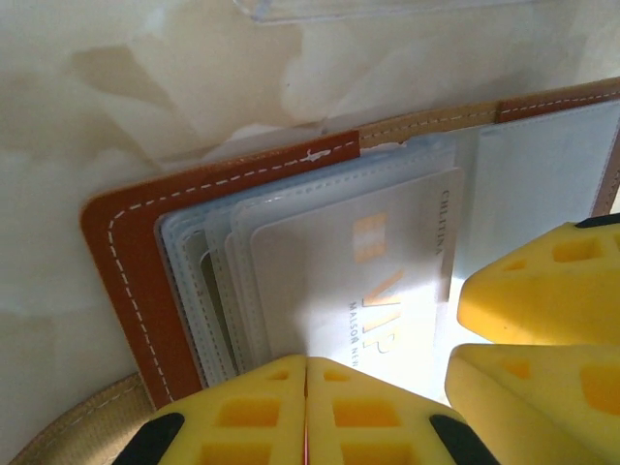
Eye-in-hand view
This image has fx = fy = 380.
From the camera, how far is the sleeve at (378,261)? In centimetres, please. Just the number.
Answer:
8.9
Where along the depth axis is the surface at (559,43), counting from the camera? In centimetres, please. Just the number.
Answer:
11.5
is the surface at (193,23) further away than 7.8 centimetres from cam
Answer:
Nope
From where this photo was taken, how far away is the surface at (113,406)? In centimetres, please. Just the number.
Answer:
8.1
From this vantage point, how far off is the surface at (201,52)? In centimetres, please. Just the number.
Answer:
6.5
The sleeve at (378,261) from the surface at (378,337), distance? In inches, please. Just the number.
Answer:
0.9
